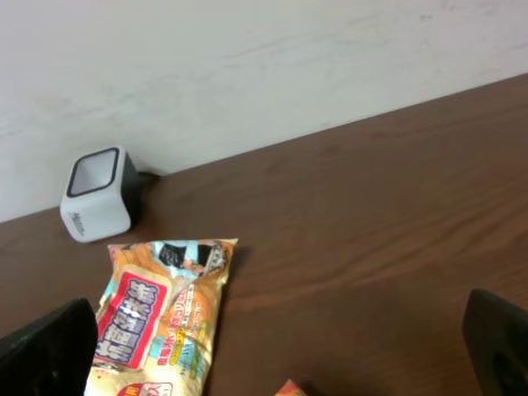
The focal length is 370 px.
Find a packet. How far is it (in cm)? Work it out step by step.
Position in the image: (160, 298)
Endpoints: (100, 308), (214, 328)
Span in the image = sqrt((214 - 100)^2 + (328 - 308)^2) = 116 px
True span ≈ 9.0 cm
Distance = focal length * true span / span in the image = 370 * 9.0 / 116 = 28.7 cm
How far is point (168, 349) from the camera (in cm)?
27.1
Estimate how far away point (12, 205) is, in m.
0.63
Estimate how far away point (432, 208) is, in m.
0.36
